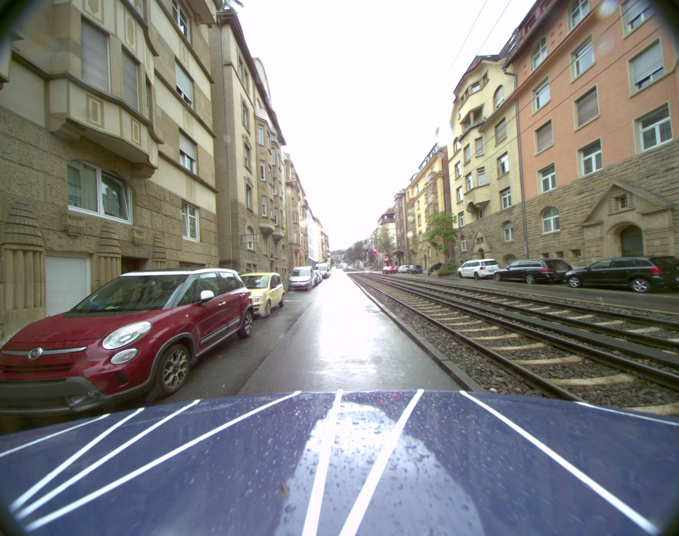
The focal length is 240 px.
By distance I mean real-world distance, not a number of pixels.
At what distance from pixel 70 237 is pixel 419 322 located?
944 centimetres

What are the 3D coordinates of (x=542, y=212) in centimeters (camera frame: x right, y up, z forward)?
(1592, 460, 1887)

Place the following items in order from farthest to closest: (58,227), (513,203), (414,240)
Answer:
(414,240) → (513,203) → (58,227)

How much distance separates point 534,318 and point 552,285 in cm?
992

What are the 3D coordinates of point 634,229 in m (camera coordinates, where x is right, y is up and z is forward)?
(16.64, 2.31, 13.50)

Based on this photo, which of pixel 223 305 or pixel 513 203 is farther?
pixel 513 203

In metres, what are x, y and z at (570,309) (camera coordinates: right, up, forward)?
(7.37, -1.24, 7.63)

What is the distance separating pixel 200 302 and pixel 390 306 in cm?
774

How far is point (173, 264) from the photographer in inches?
387

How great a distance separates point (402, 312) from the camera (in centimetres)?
866

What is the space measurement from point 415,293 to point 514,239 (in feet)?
51.7

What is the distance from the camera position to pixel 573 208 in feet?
53.4

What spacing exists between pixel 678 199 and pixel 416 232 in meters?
38.5

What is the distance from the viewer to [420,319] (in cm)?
715

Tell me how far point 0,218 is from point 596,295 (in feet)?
61.1

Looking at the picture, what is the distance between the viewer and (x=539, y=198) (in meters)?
19.0

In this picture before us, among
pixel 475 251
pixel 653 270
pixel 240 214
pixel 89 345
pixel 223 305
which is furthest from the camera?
pixel 475 251

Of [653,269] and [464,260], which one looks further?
[464,260]

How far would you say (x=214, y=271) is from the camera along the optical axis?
12.9 m

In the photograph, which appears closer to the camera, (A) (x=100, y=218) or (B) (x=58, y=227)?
(B) (x=58, y=227)

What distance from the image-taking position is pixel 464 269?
22.0m

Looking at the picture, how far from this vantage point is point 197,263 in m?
11.4

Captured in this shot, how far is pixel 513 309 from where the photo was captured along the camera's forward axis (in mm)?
8620
